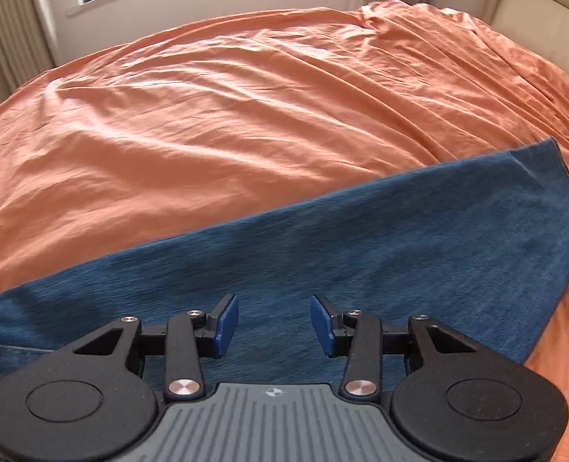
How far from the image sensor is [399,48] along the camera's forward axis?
0.533 meters

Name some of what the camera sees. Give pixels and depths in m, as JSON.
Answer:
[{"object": "orange bedsheet", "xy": [232, 121], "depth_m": 0.361}]

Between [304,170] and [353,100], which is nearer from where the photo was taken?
[304,170]

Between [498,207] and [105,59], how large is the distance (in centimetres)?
81.5

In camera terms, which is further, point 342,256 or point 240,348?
point 342,256

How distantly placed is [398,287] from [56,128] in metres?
0.520

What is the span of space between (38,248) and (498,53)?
102.1 centimetres

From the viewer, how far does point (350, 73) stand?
431 mm

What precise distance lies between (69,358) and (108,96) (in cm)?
49.5

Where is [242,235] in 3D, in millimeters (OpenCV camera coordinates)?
(-33, 3, 237)

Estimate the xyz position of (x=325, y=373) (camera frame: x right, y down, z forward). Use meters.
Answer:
(0.027, 0.092, 0.179)

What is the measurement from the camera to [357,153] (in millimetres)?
333

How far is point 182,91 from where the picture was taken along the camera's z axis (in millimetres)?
406

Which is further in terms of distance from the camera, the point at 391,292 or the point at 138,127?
the point at 138,127

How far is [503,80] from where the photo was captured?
47.3 cm

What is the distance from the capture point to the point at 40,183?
0.940 ft

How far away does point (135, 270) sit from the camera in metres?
0.210

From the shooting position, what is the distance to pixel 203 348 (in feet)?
0.318
